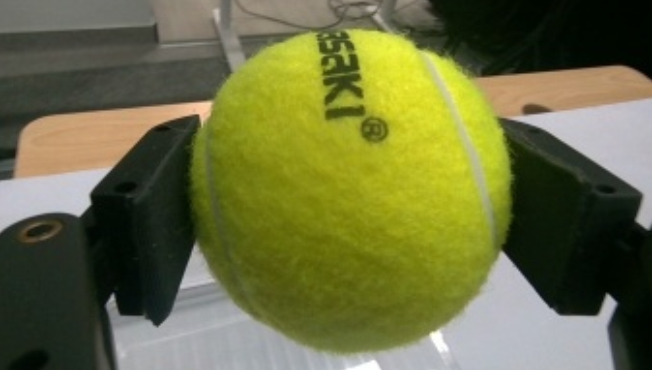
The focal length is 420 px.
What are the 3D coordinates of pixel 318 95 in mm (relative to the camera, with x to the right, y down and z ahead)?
(-1, -17, 78)

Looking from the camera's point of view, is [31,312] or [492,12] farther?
[492,12]

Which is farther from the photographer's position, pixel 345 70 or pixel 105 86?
pixel 105 86

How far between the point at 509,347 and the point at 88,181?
317 mm

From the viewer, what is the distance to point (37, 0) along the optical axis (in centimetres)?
140.3

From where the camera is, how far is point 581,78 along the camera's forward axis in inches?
23.50

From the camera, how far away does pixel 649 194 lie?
16.04 inches

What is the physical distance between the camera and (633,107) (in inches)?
20.40

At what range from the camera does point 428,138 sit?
0.08 m

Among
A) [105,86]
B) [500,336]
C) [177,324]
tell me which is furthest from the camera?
[105,86]

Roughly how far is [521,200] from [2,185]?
33.7 centimetres

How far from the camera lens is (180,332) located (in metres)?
0.24

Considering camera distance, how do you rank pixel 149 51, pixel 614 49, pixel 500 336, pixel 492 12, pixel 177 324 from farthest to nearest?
pixel 492 12 → pixel 149 51 → pixel 614 49 → pixel 500 336 → pixel 177 324

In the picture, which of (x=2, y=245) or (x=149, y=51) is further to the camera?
(x=149, y=51)

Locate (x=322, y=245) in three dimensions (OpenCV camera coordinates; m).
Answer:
(-0.001, 0.011, 0.075)

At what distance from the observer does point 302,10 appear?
203.6 cm

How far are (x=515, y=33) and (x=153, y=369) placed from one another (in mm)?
1824

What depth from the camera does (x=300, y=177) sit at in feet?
0.25

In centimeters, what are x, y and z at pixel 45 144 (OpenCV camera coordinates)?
(-24.1, -3.5, 35.2)

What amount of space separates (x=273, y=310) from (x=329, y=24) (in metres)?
2.07

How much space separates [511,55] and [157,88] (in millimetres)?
1282

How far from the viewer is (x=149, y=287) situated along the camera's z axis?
0.08 metres

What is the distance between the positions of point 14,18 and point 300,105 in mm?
1793
